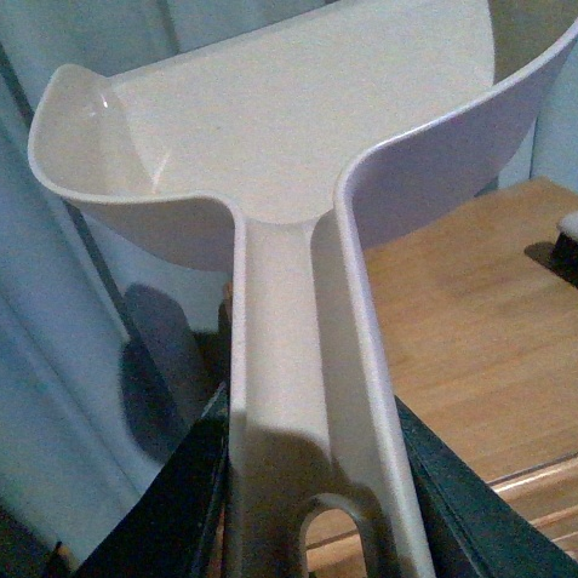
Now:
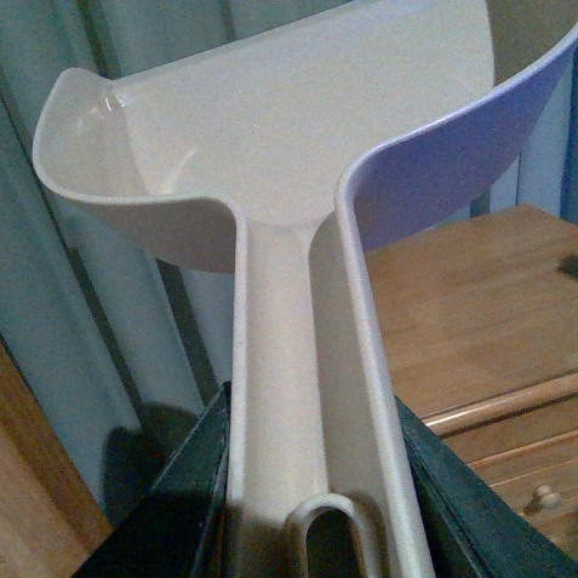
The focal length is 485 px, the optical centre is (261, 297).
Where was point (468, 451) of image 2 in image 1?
hidden
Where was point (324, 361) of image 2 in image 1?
moved
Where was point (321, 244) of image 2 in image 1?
moved
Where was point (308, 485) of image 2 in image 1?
moved
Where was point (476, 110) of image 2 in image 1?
moved
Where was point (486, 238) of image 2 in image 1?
[492, 225]
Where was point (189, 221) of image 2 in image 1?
moved
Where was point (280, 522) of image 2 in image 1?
moved
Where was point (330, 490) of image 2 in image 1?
moved
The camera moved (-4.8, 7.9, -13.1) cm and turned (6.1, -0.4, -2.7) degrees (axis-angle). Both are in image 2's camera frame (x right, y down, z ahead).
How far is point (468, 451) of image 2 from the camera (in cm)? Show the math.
Same point in image 1: hidden, so can't triangulate
Estimated depth: about 48.9 cm
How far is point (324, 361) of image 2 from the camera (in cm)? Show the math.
Same point in image 1: it moved, so can't triangulate
Estimated depth: about 10.0 cm
